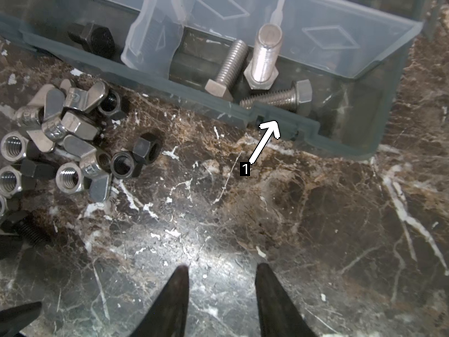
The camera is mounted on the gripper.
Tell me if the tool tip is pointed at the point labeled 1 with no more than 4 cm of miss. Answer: no
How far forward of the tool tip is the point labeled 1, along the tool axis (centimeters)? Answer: 4.7
